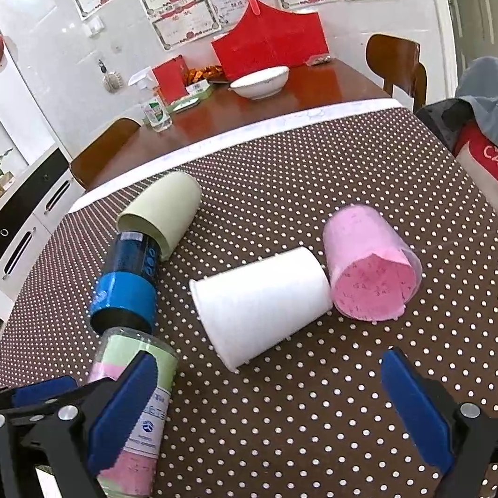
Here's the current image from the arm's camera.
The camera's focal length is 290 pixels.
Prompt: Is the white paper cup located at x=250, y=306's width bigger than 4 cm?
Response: Yep

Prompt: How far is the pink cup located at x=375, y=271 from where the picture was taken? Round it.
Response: 18 cm

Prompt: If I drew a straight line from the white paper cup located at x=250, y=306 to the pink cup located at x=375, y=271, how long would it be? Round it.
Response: 8 cm

